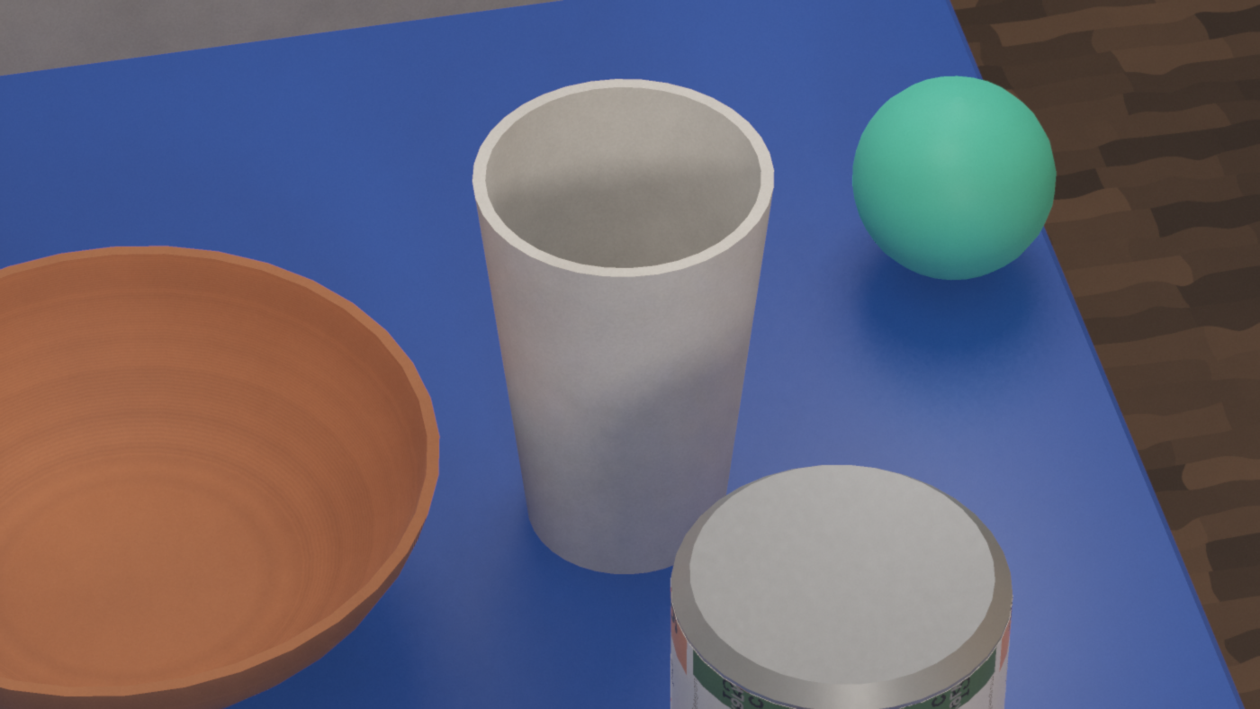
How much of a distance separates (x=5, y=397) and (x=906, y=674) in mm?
297

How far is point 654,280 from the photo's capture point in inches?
41.15

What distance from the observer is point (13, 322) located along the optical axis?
114.6 centimetres

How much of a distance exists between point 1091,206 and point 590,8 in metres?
1.079

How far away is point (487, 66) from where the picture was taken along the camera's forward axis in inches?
50.07

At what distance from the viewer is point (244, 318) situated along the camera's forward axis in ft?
3.770

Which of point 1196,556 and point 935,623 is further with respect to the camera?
point 1196,556

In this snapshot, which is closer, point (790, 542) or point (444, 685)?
point (790, 542)

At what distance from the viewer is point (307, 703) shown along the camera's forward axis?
3.593 ft

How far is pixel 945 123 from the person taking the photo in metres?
1.171

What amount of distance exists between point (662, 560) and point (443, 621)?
5.7 centimetres

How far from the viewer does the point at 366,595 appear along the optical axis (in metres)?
1.059

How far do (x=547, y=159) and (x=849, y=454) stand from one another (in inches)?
4.76

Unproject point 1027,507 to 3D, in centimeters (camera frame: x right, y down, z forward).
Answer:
(10.1, 3.9, 114.3)

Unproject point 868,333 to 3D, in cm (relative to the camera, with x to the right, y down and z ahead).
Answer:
(6.3, -0.6, 119.0)

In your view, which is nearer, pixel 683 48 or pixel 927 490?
pixel 927 490

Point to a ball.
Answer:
(954, 177)

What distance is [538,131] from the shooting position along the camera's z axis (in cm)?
109.2
